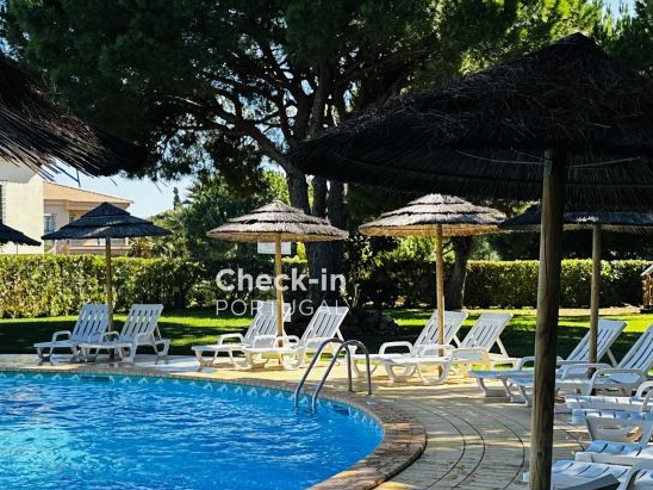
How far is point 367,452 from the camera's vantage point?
33.9ft

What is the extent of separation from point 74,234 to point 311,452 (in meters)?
8.13

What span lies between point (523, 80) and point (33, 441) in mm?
8708

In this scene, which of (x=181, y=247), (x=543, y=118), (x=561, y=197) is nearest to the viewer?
(x=543, y=118)

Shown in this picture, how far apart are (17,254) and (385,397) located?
16.2m

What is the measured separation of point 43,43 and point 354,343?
10.3 metres

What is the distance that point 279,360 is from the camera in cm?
1688

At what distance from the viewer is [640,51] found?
921 inches

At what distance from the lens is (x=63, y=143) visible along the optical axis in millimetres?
2964

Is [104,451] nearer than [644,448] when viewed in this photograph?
No

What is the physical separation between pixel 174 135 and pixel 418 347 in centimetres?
997

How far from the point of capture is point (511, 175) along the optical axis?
17.2 ft

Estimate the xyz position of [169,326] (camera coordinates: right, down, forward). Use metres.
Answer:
(-3.46, 1.78, 23.74)

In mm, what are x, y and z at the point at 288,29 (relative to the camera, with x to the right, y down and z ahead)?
(-670, -3757, 19082)

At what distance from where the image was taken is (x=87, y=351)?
1722 cm

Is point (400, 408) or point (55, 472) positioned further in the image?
point (400, 408)

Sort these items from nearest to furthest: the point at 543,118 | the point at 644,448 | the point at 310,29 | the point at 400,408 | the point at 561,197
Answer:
1. the point at 543,118
2. the point at 561,197
3. the point at 644,448
4. the point at 400,408
5. the point at 310,29

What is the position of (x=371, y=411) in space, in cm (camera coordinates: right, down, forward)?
(46, 174, 1134)

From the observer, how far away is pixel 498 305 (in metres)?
29.4

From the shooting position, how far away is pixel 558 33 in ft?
68.9

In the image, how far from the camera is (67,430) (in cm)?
1181

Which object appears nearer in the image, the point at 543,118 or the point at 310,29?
the point at 543,118

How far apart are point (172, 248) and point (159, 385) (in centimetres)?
2625
